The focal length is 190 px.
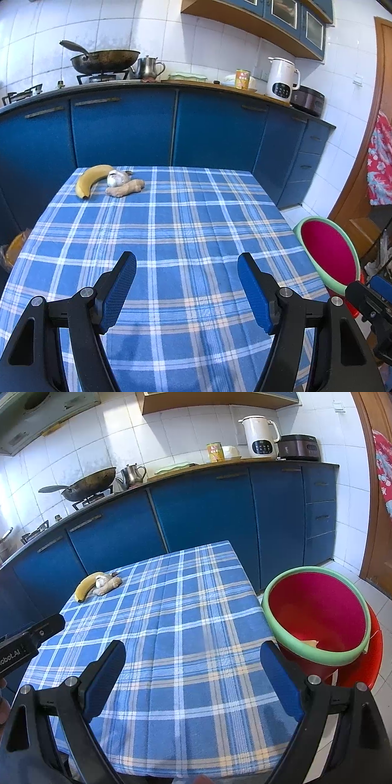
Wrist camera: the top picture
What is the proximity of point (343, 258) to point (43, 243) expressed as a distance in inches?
29.43

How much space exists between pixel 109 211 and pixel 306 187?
1523mm

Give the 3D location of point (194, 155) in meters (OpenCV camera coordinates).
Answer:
(-0.004, -0.173, 0.784)

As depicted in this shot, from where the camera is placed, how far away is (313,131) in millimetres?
1030

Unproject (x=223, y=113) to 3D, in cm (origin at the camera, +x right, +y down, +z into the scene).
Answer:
(11.7, -34.8, 72.0)

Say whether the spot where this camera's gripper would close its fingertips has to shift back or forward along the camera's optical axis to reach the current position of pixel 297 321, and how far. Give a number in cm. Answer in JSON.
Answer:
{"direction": "back", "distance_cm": 7.5}

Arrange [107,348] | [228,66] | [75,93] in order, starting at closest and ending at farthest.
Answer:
[107,348] → [75,93] → [228,66]

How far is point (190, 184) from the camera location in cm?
46.9

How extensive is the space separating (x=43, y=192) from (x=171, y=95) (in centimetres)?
62.0

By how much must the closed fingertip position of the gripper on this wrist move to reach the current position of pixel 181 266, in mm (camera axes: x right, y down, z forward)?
(-17, 64, 140)

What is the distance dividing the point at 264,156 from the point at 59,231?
0.98 metres

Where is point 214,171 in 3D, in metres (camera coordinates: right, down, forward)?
(0.055, -0.074, 0.558)

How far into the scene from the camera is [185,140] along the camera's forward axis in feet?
2.38

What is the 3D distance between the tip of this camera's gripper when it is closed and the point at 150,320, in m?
0.14

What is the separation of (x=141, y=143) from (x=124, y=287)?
0.64m

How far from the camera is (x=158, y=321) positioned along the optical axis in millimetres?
191

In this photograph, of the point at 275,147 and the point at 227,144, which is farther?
the point at 275,147

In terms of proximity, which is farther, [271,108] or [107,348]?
[271,108]

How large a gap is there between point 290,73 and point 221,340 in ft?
4.13

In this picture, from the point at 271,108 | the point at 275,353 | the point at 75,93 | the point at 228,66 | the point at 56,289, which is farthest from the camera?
the point at 228,66

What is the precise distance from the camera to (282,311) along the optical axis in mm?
63

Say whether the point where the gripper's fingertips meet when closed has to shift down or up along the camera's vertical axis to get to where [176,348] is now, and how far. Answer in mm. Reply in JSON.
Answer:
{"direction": "down", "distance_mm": 136}

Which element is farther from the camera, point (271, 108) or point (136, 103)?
point (271, 108)

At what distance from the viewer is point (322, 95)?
1.01 meters

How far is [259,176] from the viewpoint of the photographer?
1.04m

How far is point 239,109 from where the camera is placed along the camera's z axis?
739mm

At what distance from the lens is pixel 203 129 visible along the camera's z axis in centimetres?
72.9
